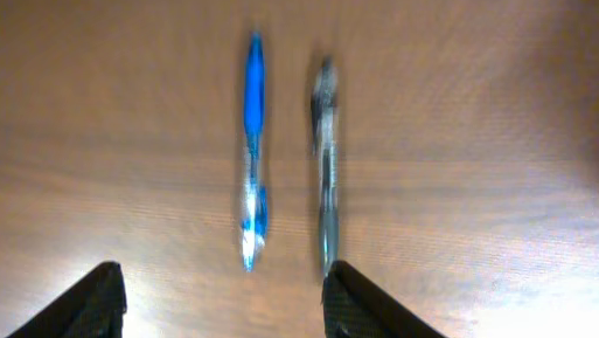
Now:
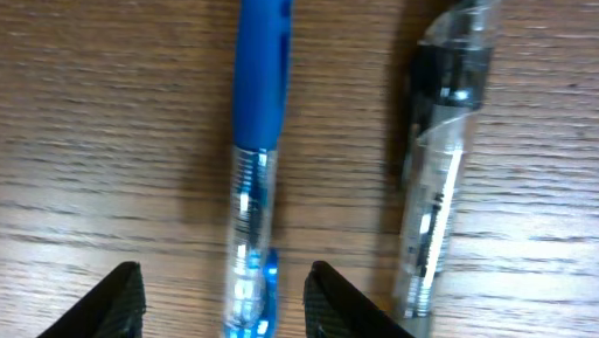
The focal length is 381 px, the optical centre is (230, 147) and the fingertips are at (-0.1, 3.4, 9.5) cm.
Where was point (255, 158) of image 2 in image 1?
[252, 136]
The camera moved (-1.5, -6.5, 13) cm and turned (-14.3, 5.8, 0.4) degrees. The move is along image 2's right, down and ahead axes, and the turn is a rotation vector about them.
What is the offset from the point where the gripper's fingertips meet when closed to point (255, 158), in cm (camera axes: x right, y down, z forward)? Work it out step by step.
In image 1: (252, 136)
Lens distortion: small
Without the rotation = (252, 136) rotated by (14.3, -5.8, -0.4) degrees = (213, 38)
Parallax in y = 38 - 158 = -120 px
Pixels from centre = 38 - 147 = -109 px
Depth = (focal length × move down - pixels from centre × move ahead) / parallax = (381 × (-6.5) - (-109) × 13) / (-120) = (-2476.5 - (-1417)) / (-120) = -1059.5 / (-120) = 8.8 cm
Right of the camera = (x - centre x) × depth / focal length = (255 - 230) × 8.8 / 381 = 0.6 cm
Down from the camera = (y - centre y) × depth / focal length = (158 - 147) × 8.8 / 381 = 0.3 cm
From the fingertips = (right, down, depth) - fingertips = (0.6, 0.3, 8.8) - (-0.1, 3.4, 9.5) = (0.7, -3.1, -0.7) cm
Would closing now pinch that exact spot? no
